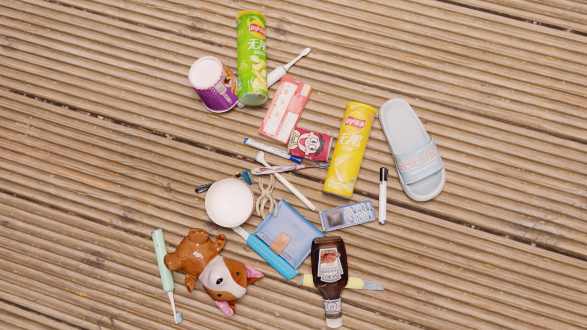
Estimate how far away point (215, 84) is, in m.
0.921
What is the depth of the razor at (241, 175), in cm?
99.9
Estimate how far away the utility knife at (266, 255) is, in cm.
97.6
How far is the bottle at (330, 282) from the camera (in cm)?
93.0
